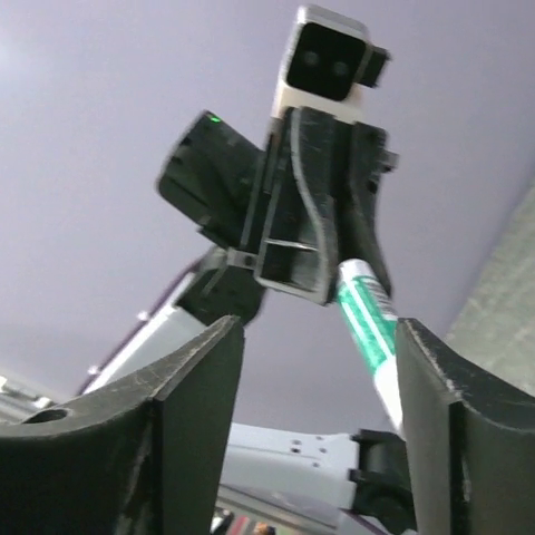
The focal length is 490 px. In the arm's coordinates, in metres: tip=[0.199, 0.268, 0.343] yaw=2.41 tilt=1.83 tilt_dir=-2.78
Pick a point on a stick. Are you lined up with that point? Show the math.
Stick: at (367, 319)
Going straight down, the gripper lands: right of the image
Gap right in the image ≈ 0.000 m
Gap up in the image ≈ 0.025 m
Image right, in the arm's axes = (cos(yaw), sin(yaw)) = (cos(2.41), sin(2.41)) = (-0.744, 0.668)
Image up, in the arm's axes = (-sin(yaw), cos(yaw)) = (-0.668, -0.744)
Move = gap right × image right + gap up × image up = 0.000 × (-0.744, 0.668) + 0.025 × (-0.668, -0.744) = (-0.017, -0.019) m
Target = tip + move = (0.199, 0.268) + (-0.017, -0.019) = (0.182, 0.249) m
Distance to move = √((-0.017)² + (-0.019)²) = 0.025 m
Lined up (within 0.02 m)? 0.025 ≥ 0.02, so no
